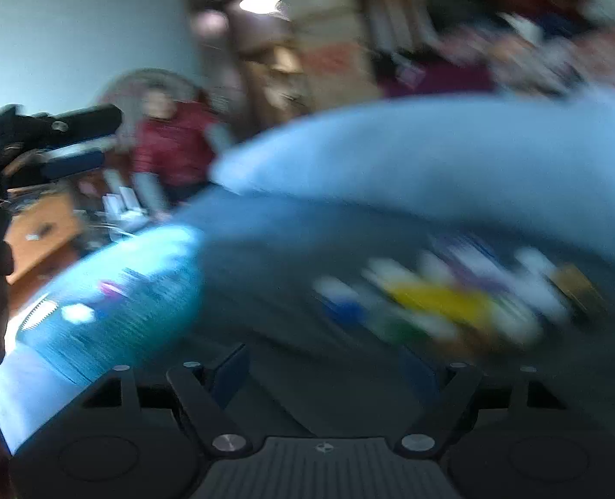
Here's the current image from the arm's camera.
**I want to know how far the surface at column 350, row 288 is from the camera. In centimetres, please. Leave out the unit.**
42.5

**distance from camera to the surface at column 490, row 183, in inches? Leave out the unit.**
16.8

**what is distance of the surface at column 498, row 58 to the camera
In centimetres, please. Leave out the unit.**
115.3

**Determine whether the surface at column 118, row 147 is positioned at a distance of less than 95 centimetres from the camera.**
No.

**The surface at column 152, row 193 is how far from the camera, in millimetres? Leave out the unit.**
1618

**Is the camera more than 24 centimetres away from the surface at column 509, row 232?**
Yes.

